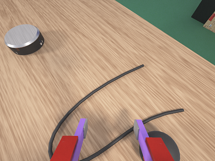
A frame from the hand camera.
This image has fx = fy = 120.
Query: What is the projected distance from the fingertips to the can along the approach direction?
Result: Around 0.144 m
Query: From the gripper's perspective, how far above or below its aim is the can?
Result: Up by 0.131 m
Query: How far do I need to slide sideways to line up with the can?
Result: Left by 0.208 m
